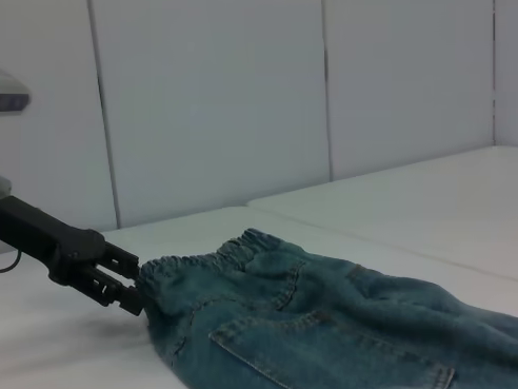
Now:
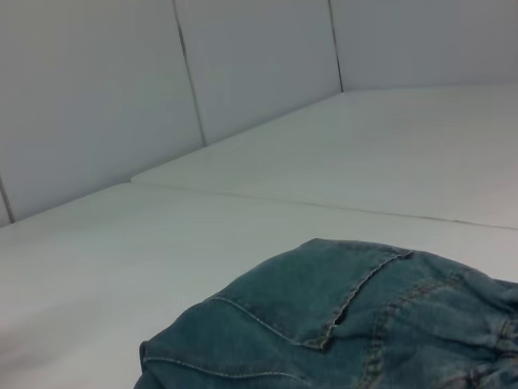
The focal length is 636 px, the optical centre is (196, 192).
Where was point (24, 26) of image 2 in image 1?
[165, 31]
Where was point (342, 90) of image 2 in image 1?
[495, 143]
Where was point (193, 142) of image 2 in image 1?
[318, 176]
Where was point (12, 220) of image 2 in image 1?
[119, 226]
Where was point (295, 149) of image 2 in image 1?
[437, 199]
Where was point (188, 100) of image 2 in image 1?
[321, 130]
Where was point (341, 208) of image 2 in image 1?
[498, 276]
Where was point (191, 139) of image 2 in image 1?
[316, 172]
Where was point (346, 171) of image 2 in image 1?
[503, 234]
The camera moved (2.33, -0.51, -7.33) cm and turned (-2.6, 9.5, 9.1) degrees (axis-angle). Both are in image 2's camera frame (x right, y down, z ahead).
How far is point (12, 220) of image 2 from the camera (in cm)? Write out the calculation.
Match in image 1: (119, 226)
Lens distortion: small
With the camera's turn undone = (119, 226) rotated by (2.6, -9.5, -9.1) degrees = (14, 219)
Parallax in x = 14 - 12 = 2 px, too small to triangulate
Depth ≈ 104.9 cm
